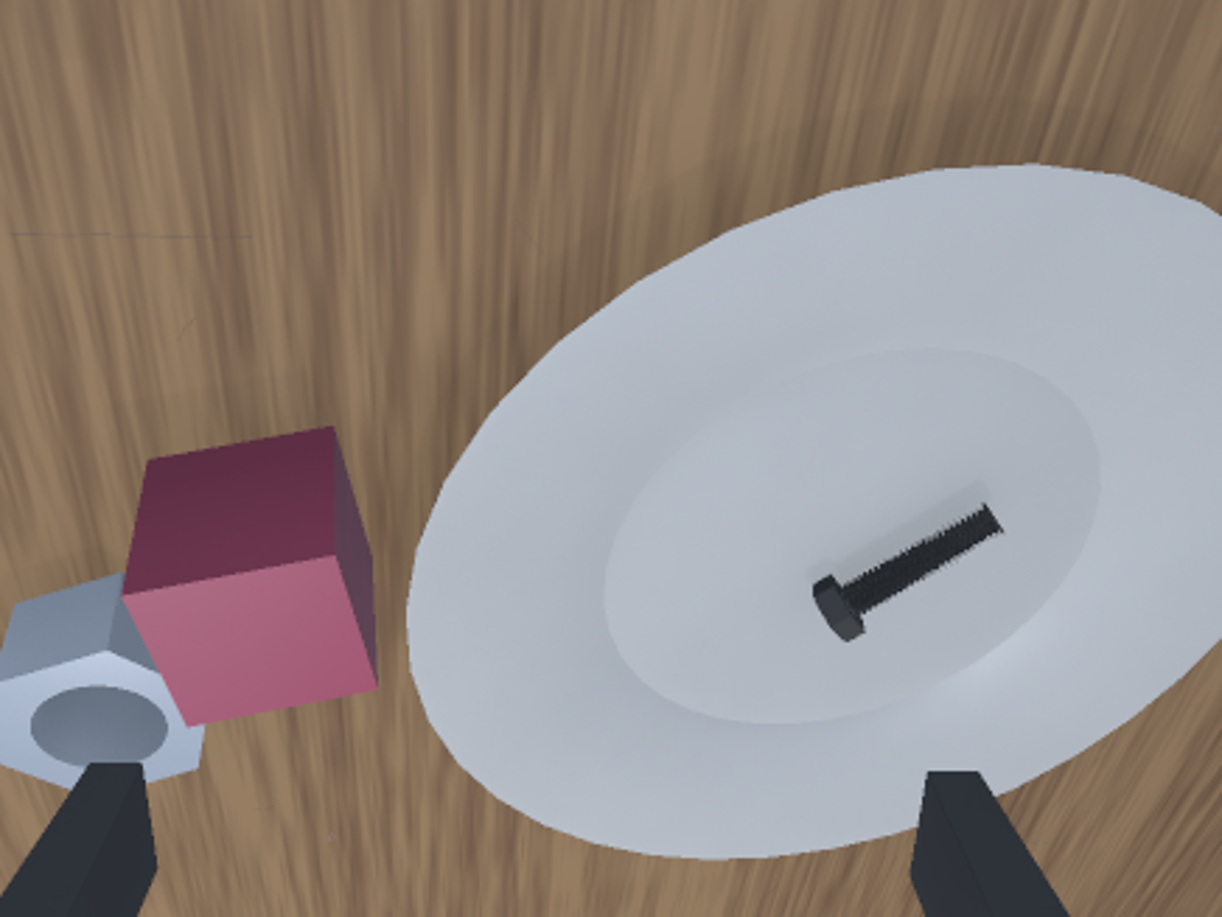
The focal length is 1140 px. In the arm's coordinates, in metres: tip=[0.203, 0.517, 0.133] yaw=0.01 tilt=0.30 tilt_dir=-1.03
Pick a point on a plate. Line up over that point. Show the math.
Plate: pixel (836, 452)
Where the gripper would land: (443, 263)
Offset right in the image ~ 0.078 m
Offset up in the image ~ -0.046 m
Image right, in the arm's axes = (cos(yaw), sin(yaw)) = (cos(0.01), sin(0.01)) = (1.000, 0.010)
Image up, in the arm's axes = (-sin(yaw), cos(yaw)) = (-0.010, 1.000)
Move = offset right * image right + offset up * image up = 0.078 * (1.000, 0.010) + (-0.046) * (-0.010, 1.000) = (0.078, -0.045) m
Goal = tip + move = (0.203, 0.517) + (0.078, -0.045) = (0.281, 0.472) m
Distance to move = sqrt(0.078**2 + (-0.045)**2) = 0.090 m
Lined up before moving (within 0.02 m)? 0.090 >= 0.02, so no
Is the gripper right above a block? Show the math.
Block: pixel (253, 576)
Where the gripper would land: (443, 263)
Offset right in the image ~ -0.034 m
Offset up in the image ~ -0.035 m
Image right, in the arm's axes = (cos(yaw), sin(yaw)) = (cos(0.01), sin(0.01)) = (1.000, 0.010)
Image up, in the arm's axes = (-sin(yaw), cos(yaw)) = (-0.010, 1.000)
Move = offset right * image right + offset up * image up = -0.034 * (1.000, 0.010) + (-0.035) * (-0.010, 1.000) = (-0.034, -0.035) m
Goal = tip + move = (0.203, 0.517) + (-0.034, -0.035) = (0.169, 0.482) m
Distance to move = sqrt((-0.034)**2 + (-0.035)**2) = 0.049 m
Lined up (within 0.02 m)? 0.049 >= 0.02, so no
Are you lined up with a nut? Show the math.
Nut: pixel (85, 719)
Where the gripper would land: (443, 263)
Offset right in the image ~ -0.077 m
Offset up in the image ~ -0.095 m
Image right, in the arm's axes = (cos(yaw), sin(yaw)) = (cos(0.01), sin(0.01)) = (1.000, 0.010)
Image up, in the arm's axes = (-sin(yaw), cos(yaw)) = (-0.010, 1.000)
Move = offset right * image right + offset up * image up = -0.077 * (1.000, 0.010) + (-0.095) * (-0.010, 1.000) = (-0.076, -0.096) m
Goal = tip + move = (0.203, 0.517) + (-0.076, -0.096) = (0.127, 0.421) m
Distance to move = sqrt((-0.076)**2 + (-0.096)**2) = 0.122 m
Lined up (within 0.02 m)? 0.122 >= 0.02, so no
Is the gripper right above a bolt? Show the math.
Bolt: pixel (898, 573)
Where the gripper would land: (443, 263)
Offset right in the image ~ 0.093 m
Offset up in the image ~ -0.074 m
Image right, in the arm's axes = (cos(yaw), sin(yaw)) = (cos(0.01), sin(0.01)) = (1.000, 0.010)
Image up, in the arm's axes = (-sin(yaw), cos(yaw)) = (-0.010, 1.000)
Move = offset right * image right + offset up * image up = 0.093 * (1.000, 0.010) + (-0.074) * (-0.010, 1.000) = (0.094, -0.073) m
Goal = tip + move = (0.203, 0.517) + (0.094, -0.073) = (0.297, 0.444) m
Distance to move = sqrt(0.094**2 + (-0.073)**2) = 0.119 m
Lined up (within 0.02 m)? 0.119 >= 0.02, so no
